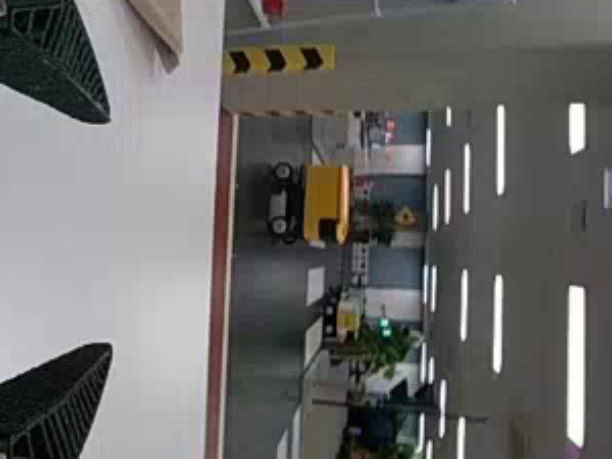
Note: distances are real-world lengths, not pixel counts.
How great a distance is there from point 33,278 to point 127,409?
0.622ft

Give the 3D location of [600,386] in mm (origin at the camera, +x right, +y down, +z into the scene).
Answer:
(2200, 1177, 3386)

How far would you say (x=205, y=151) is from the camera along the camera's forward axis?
614mm

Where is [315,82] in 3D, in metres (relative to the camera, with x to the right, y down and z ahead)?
(0.047, -0.823, 2.486)

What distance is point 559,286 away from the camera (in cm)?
417.2

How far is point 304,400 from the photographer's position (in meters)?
6.586

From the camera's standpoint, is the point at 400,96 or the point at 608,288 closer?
the point at 400,96

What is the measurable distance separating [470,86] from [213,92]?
222.3 centimetres

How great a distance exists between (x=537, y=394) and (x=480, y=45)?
3.941m

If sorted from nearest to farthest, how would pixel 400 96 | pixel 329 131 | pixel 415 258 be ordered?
pixel 400 96, pixel 329 131, pixel 415 258

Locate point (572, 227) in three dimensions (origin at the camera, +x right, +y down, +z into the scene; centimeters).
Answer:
(229.1, -1.7, 390.7)

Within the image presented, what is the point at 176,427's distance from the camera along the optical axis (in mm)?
546

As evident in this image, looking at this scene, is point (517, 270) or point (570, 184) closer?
point (570, 184)

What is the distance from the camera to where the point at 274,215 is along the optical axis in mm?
4538

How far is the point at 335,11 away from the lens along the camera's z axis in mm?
2205

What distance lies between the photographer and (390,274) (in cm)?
1545.8

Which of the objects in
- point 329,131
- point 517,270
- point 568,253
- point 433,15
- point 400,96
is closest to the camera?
point 433,15

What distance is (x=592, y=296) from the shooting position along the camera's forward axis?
139.72 inches

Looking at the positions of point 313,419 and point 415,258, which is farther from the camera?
point 415,258

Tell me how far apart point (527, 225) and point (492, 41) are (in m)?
3.560

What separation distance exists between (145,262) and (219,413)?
2.904 m

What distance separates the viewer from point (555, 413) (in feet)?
13.775

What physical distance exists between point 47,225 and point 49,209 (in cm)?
1.3
